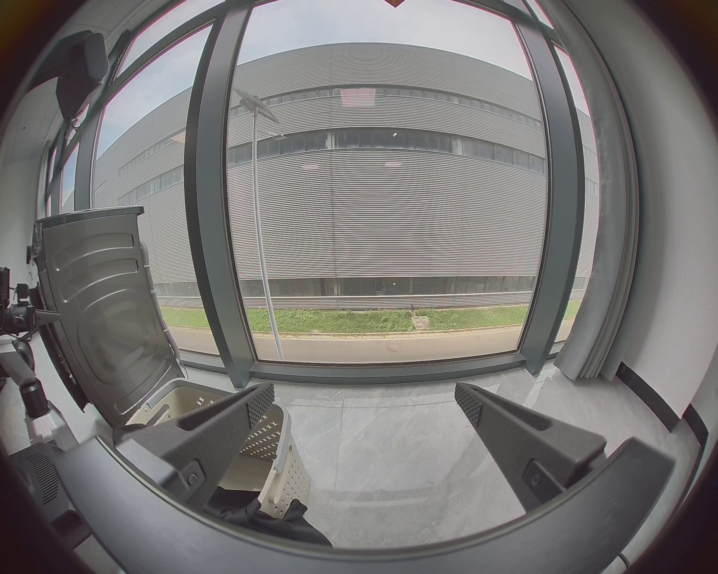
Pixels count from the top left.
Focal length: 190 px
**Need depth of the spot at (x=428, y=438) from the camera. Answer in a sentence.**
The camera is separated from the spot at (x=428, y=438) by 22 in.

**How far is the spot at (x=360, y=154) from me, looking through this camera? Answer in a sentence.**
The picture puts the spot at (x=360, y=154) at a depth of 24 in.

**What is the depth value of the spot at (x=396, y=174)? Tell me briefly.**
The spot at (x=396, y=174) sits 25 in from the camera.

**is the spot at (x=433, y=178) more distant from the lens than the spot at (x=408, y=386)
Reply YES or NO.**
NO

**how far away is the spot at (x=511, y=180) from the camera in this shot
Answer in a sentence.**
The camera is separated from the spot at (x=511, y=180) by 24 in.

